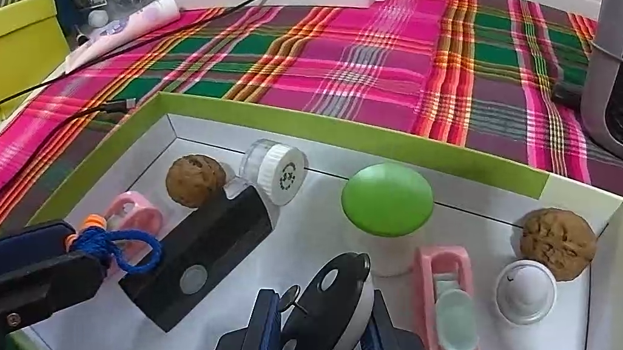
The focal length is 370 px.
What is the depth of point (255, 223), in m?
0.150
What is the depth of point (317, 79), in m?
0.243
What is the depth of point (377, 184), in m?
0.134
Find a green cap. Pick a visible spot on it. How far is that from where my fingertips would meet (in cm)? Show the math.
Where the fingertips would meet: at (318, 310), depth ≈ 12.9 cm
Green cap: at (386, 199), depth ≈ 13.0 cm
Forward = object depth − fingertip depth = 13.0 − 12.9 = 0.1 cm
Right of the fingertips ≈ 2.4 cm
Down from the fingertips ≈ -3.9 cm
Total distance = √(forward² + right² + down²) = √(0.1² + 2.4² + (-3.9)²) = 4.6 cm
